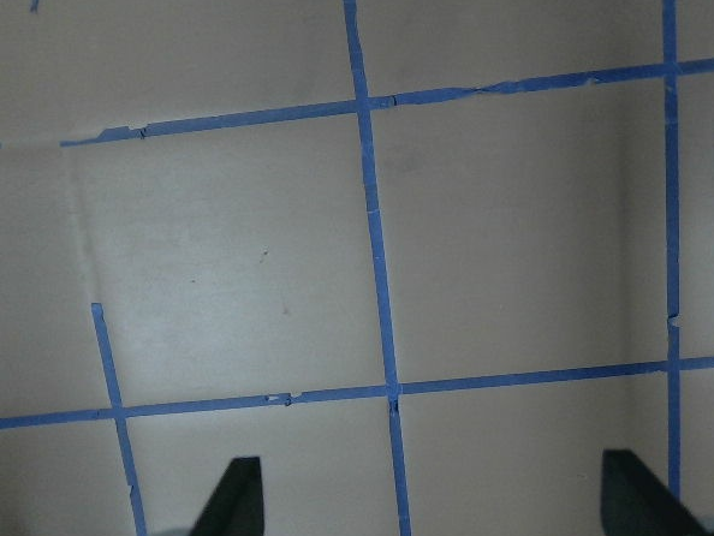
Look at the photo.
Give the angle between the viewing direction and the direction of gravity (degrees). 13
